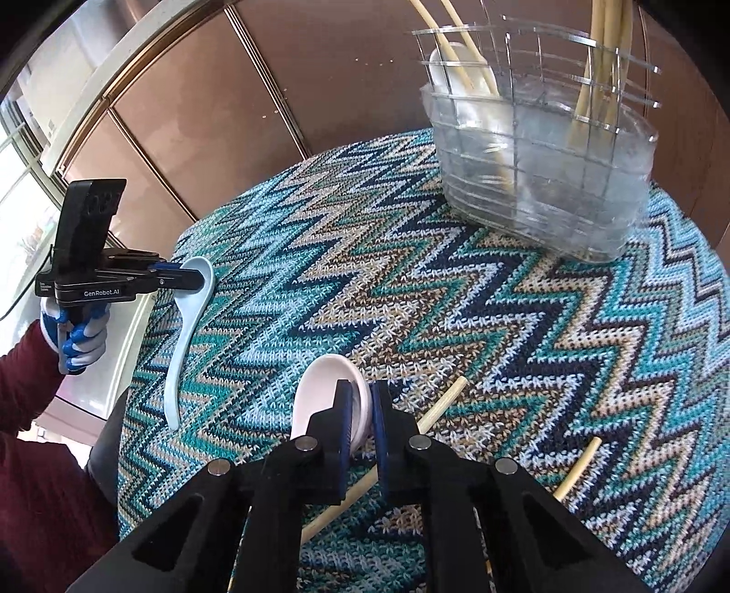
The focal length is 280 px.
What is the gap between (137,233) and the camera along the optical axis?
0.456m

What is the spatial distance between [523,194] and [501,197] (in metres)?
0.016

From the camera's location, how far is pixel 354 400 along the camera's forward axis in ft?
0.356

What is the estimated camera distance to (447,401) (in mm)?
119

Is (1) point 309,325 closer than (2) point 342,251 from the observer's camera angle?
Yes

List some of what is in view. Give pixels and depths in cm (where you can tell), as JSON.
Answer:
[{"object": "blue spoon", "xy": [183, 338], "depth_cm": 20.0}, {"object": "clear wire utensil holder", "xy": [539, 182]}, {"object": "pinkish-white spoon", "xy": [320, 383], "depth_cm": 12.4}]

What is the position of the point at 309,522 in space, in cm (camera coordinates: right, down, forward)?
(-2.5, 9.7, 10.6)

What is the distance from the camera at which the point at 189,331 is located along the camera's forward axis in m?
0.202

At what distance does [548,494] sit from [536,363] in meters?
0.083

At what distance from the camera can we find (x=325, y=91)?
264 mm

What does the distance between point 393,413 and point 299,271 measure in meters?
0.139

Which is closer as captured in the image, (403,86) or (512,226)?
(512,226)

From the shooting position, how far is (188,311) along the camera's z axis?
0.705 feet

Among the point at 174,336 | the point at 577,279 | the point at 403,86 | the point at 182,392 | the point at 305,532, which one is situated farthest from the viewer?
the point at 403,86

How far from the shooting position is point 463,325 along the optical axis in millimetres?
141

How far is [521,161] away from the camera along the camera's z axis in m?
0.112

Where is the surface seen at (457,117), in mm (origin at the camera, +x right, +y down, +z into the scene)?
(53, -109, 118)

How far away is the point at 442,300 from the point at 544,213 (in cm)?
8.0
